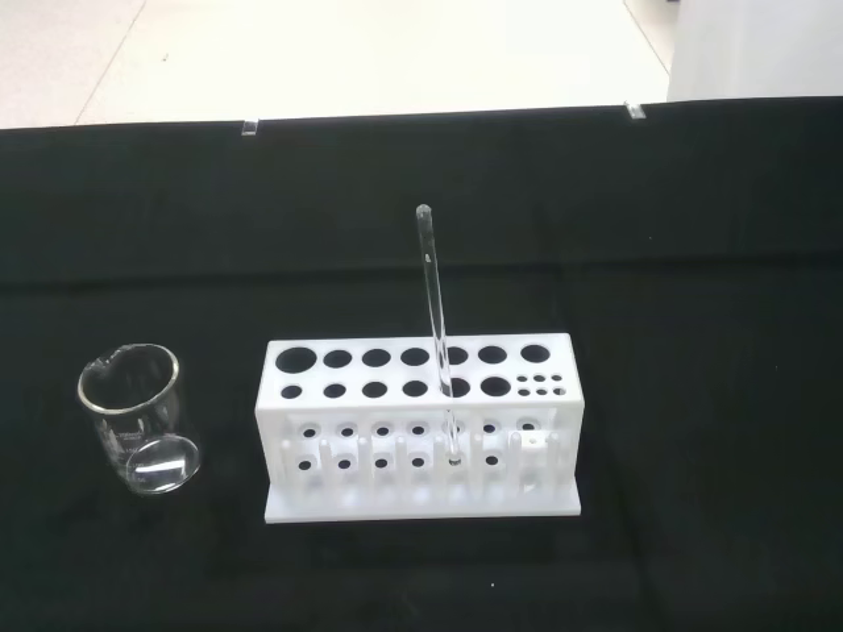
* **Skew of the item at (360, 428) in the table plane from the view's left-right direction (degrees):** 0
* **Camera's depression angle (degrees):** 41
